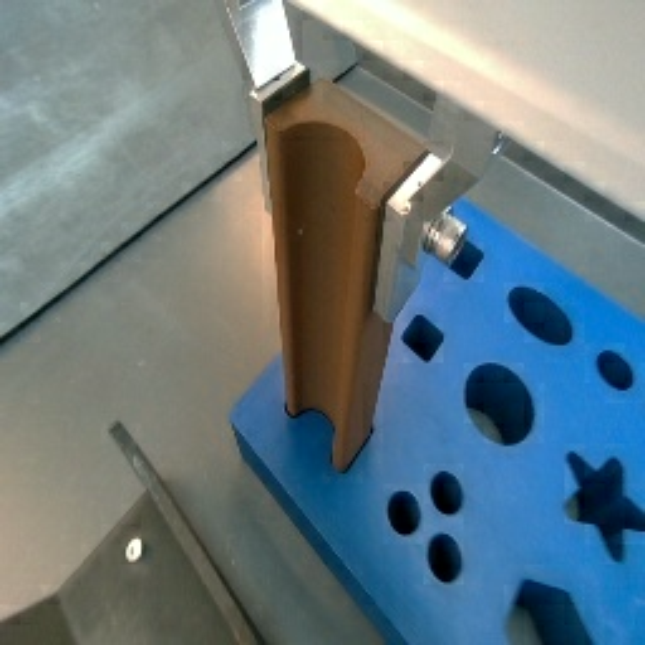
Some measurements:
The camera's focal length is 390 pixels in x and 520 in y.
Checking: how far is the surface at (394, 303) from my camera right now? 12.2 cm
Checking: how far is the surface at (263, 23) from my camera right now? 11.8 cm
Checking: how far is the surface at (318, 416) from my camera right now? 24.3 cm
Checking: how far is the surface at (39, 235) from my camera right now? 33.6 cm
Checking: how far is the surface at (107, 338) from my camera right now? 32.9 cm
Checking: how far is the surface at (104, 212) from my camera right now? 36.3 cm
